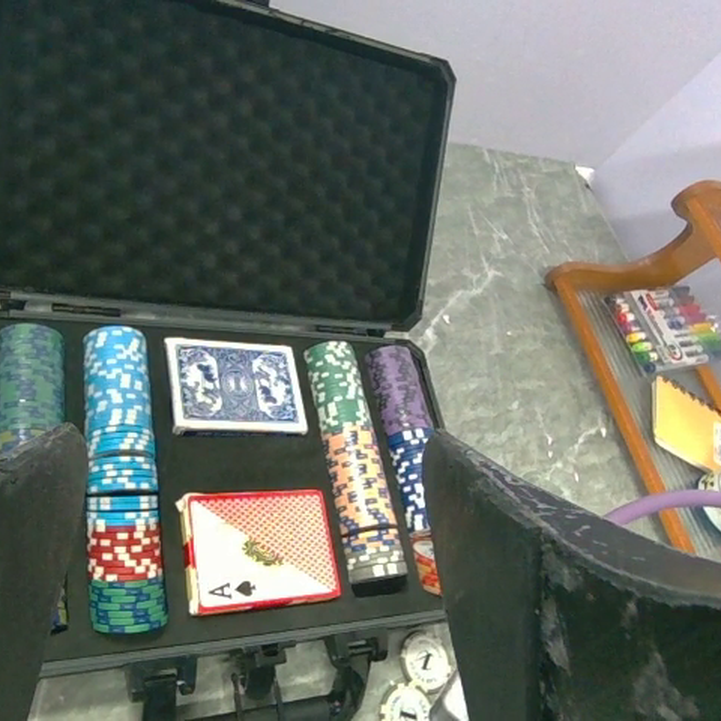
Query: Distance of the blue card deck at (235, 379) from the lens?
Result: 42.8cm
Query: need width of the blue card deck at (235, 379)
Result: 8.9cm
